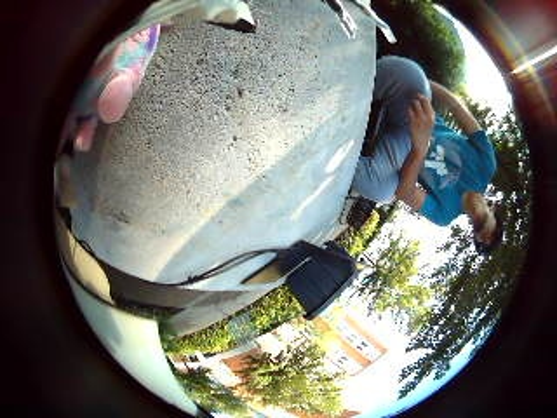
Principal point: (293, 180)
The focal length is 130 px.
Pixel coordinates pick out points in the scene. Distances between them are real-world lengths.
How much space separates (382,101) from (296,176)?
0.526 meters

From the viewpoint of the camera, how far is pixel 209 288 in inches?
10.77

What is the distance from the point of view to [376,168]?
435mm

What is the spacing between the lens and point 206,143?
0.098 metres

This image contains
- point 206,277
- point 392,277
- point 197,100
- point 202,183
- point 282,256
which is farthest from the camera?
point 392,277

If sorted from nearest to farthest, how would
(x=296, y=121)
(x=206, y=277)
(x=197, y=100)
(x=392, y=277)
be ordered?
(x=197, y=100), (x=296, y=121), (x=206, y=277), (x=392, y=277)

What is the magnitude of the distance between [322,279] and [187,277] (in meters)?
0.758

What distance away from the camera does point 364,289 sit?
12.962 feet

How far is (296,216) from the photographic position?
1.000 ft

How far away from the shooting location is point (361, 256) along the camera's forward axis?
459.5 cm

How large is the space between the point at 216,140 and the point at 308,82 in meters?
0.119

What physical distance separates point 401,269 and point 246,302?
5.700 meters

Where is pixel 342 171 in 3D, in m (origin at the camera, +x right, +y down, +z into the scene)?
(0.136, -0.059, 0.334)

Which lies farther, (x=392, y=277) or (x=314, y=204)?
(x=392, y=277)

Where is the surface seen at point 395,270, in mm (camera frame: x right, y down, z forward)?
(4226, 3102, 3842)

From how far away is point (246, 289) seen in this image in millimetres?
480

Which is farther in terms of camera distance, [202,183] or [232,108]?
[202,183]

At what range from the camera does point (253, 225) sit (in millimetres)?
214

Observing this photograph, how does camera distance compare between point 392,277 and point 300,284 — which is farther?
point 392,277

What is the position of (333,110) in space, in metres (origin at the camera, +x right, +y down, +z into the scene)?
(0.065, -0.128, 0.175)

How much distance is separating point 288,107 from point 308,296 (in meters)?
0.897

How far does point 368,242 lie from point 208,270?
20.471 feet

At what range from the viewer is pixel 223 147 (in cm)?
11.1
